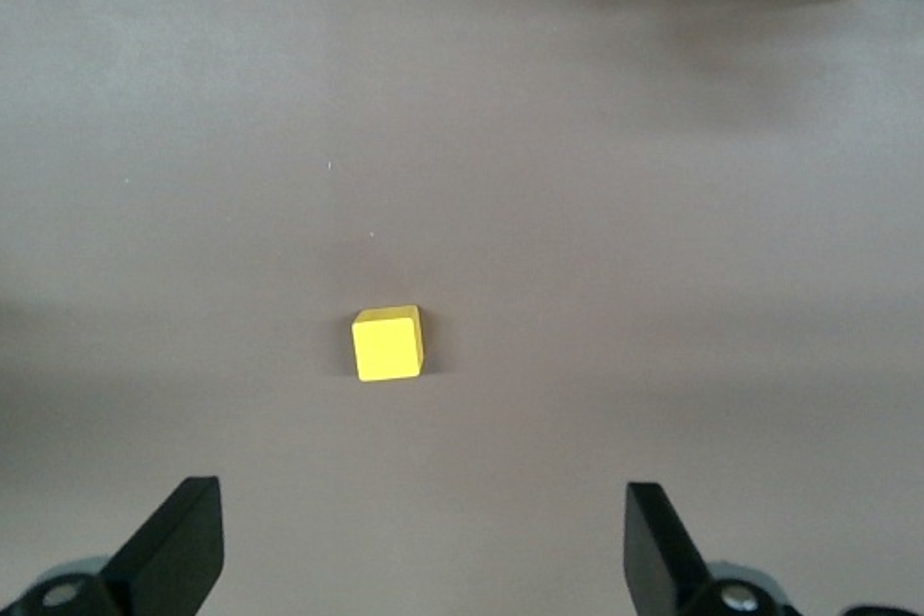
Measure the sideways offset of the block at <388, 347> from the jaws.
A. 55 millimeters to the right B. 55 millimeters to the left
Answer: B. 55 millimeters to the left
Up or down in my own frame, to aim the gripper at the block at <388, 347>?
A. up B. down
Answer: B. down
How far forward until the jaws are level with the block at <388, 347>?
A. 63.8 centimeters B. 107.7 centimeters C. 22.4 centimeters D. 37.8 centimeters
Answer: D. 37.8 centimeters
